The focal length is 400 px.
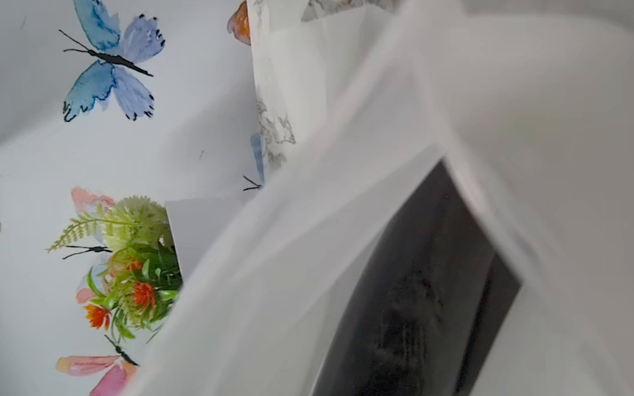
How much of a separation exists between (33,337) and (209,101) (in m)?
0.353

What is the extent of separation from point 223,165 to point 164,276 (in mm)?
202

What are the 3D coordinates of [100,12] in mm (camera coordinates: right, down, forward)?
(-220, -178, 476)

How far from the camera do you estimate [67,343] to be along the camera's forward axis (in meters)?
0.567

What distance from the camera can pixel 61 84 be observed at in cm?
48.5

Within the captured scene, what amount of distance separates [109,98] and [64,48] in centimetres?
5.7

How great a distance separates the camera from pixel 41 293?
0.541m

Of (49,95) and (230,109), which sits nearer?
(49,95)

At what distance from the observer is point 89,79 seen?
0.491 m

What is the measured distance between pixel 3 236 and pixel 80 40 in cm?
22.4

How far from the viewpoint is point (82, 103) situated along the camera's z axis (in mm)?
496

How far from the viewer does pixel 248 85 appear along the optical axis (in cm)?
54.7

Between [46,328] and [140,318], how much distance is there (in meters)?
0.229

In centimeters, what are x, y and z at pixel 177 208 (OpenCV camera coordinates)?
(-13.1, 1.2, 41.8)

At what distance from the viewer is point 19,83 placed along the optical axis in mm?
473

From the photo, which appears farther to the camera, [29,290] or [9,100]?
[29,290]

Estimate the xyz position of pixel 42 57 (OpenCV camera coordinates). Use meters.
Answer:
(-0.275, -0.131, 0.473)

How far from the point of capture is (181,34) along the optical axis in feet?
1.659

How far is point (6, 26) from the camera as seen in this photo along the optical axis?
456 mm

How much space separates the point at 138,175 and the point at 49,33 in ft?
0.511
